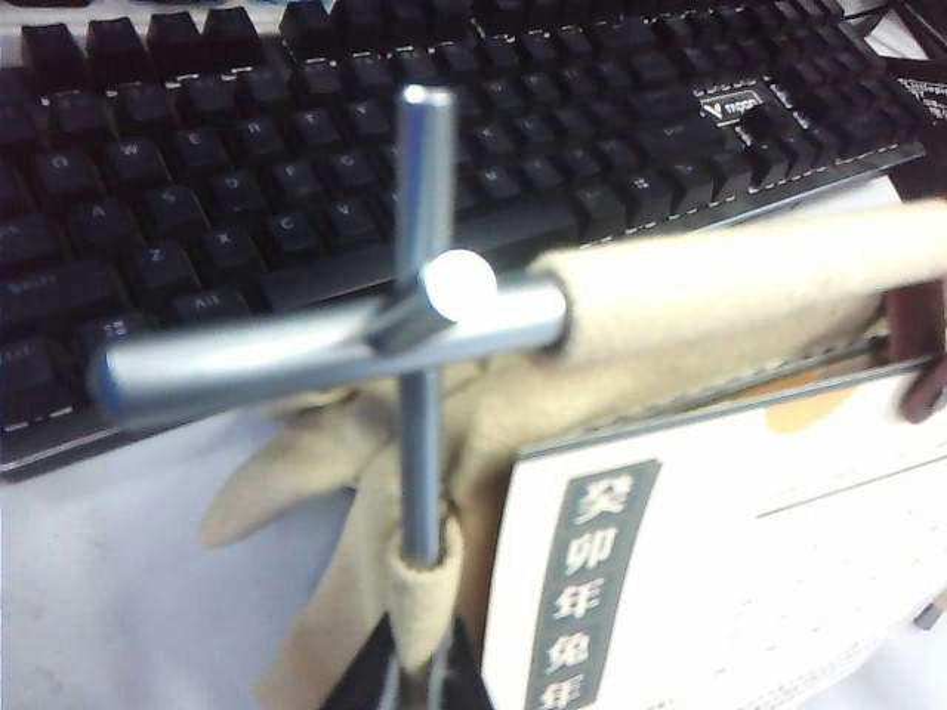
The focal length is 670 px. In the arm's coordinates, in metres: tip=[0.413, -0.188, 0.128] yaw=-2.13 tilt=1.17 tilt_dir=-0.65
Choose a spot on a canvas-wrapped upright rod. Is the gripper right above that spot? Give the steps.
Canvas-wrapped upright rod: at (422, 490)
Spot straight below the gripper: (420, 625)
Gap right in the picture ≈ -0.004 m
Gap up in the picture ≈ 0.007 m
Picture right, in the arm's axes = (cos(yaw), sin(yaw)) = (cos(-2.13), sin(-2.13)) = (-0.531, -0.848)
Picture up, in the arm's axes = (-sin(yaw), cos(yaw)) = (0.848, -0.531)
Move = gap right × picture right + gap up × picture up = -0.004 × (-0.531, -0.848) + 0.007 × (0.848, -0.531) = (0.008, 0.000) m
New position = tip + move = (0.413, -0.188) + (0.008, 0.000) = (0.421, -0.188) m
Length of the move = √(0.008² + 0.000²) = 0.008 m
Lined up (within 0.02 m)? 0.008 < 0.02, so yes
